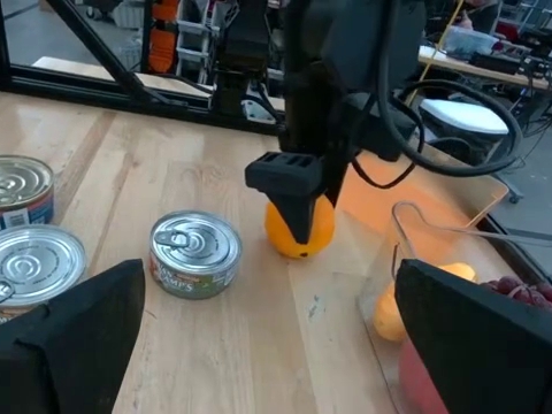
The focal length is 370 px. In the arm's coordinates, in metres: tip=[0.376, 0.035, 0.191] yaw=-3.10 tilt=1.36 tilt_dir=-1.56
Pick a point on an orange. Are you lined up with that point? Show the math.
Orange: pixel (322, 230)
Where the gripper would land, going straight down: below the image
Gap right in the image ~ 0.101 m
Gap up in the image ~ 0.222 m
Image right, in the arm's axes = (cos(yaw), sin(yaw)) = (cos(-3.10), sin(-3.10)) = (-0.999, -0.042)
Image up, in the arm's axes = (-sin(yaw), cos(yaw)) = (0.042, -0.999)
Move = gap right * image right + gap up * image up = 0.101 * (-0.999, -0.042) + 0.222 * (0.042, -0.999) = (-0.092, -0.226) m
Goal = tip + move = (0.376, 0.035) + (-0.092, -0.226) = (0.284, -0.191) m
Length of the move = sqrt((-0.092)**2 + (-0.226)**2) = 0.244 m
Lined up (within 0.02 m)? 0.244 >= 0.02, so no
